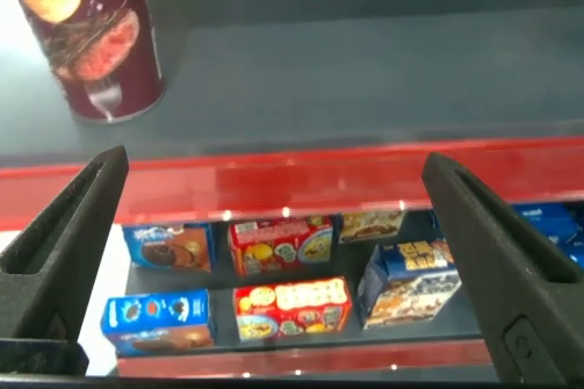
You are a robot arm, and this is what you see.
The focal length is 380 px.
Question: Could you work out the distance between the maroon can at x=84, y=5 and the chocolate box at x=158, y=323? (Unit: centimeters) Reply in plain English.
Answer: Taking depth into account, the maroon can at x=84, y=5 and the chocolate box at x=158, y=323 are 38.6 centimeters apart.

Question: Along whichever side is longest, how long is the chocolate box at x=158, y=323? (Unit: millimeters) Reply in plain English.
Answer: End to end, the chocolate box at x=158, y=323 spans about 135 millimeters.

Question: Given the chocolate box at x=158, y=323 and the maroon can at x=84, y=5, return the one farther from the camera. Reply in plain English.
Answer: Of the chocolate box at x=158, y=323 and the maroon can at x=84, y=5, the one farther from the camera is the chocolate box.

